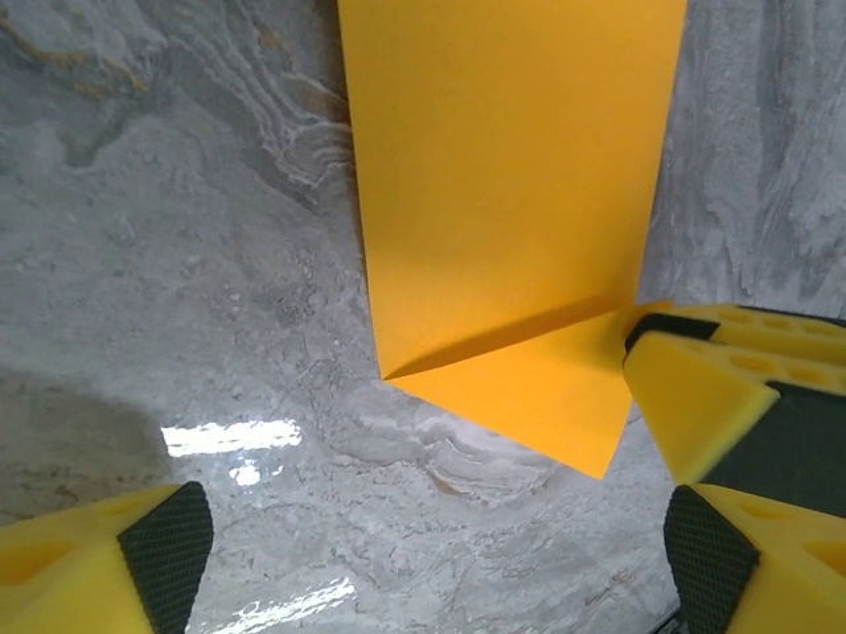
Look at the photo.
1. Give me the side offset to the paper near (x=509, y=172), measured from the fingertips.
Right 1.8 cm.
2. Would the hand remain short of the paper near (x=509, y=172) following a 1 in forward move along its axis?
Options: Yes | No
Yes
